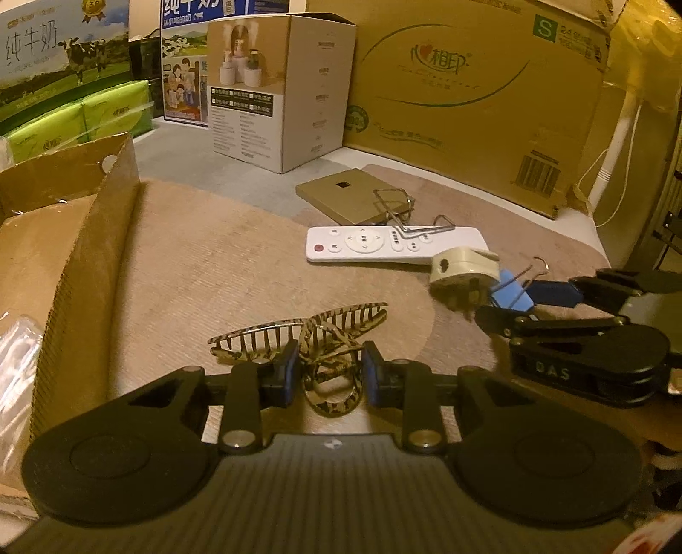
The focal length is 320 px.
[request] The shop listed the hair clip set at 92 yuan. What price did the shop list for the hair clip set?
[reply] The shop listed it at 92 yuan.
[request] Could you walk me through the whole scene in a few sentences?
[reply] A black gripper reaches over a table covered with brownish material, closing in on a patterned hair claw clip. Behind the clip are a white remote control, binder clips, a cream-coloured plug and a flat tan box, with another black gripper coming in from the right. Cardboard boxes and cartons line the back, and an open cardboard box sits on the left.
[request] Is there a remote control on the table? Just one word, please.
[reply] Yes
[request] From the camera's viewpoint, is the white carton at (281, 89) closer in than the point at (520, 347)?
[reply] No
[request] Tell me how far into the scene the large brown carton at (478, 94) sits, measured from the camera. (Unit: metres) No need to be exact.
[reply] 0.31 meters
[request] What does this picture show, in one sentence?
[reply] It shows a tabletop with small household items and cardboard boxes, seen from behind a black two-fingered gripper.
